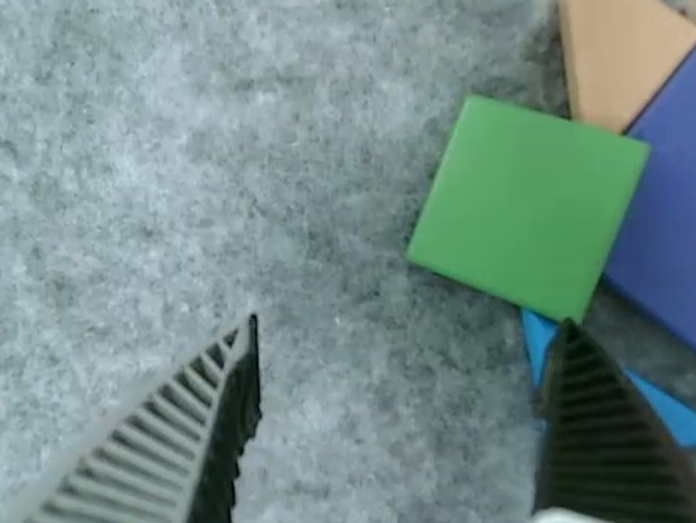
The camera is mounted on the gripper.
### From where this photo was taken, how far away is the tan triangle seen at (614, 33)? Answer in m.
0.131 m.

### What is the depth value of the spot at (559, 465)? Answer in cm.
9.6 cm.

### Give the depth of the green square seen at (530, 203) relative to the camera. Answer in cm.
12.7 cm.

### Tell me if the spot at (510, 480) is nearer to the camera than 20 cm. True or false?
True.

